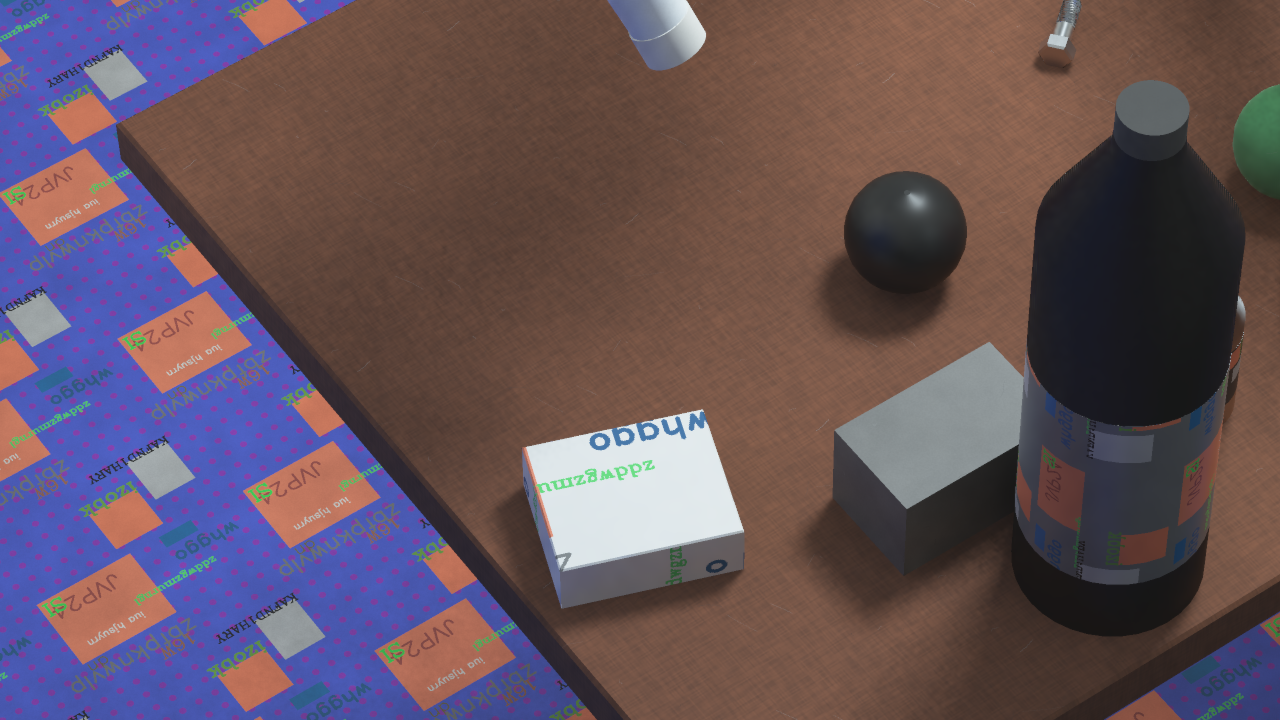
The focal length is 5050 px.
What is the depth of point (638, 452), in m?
2.305
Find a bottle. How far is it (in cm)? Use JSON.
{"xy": [1126, 374], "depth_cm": 212.5}
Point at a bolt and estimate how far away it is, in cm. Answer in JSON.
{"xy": [1061, 36], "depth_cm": 247.9}
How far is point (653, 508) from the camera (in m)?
2.285
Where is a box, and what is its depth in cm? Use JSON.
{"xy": [633, 508], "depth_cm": 228.6}
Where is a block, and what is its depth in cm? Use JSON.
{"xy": [933, 459], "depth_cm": 227.4}
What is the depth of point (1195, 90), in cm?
247.6
